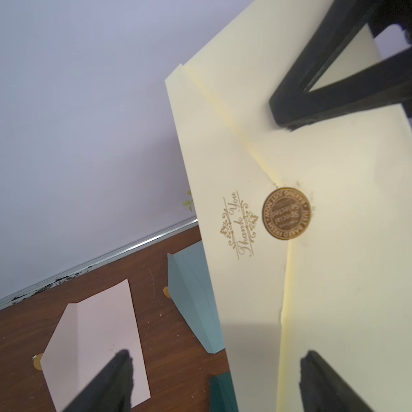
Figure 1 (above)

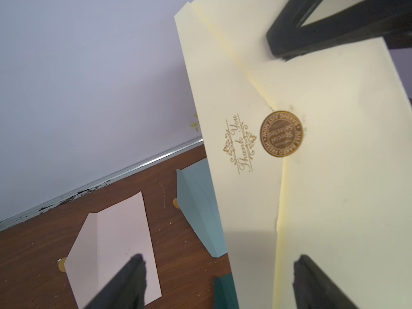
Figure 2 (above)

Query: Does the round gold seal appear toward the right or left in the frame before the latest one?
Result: right
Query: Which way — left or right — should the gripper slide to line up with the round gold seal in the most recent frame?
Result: right
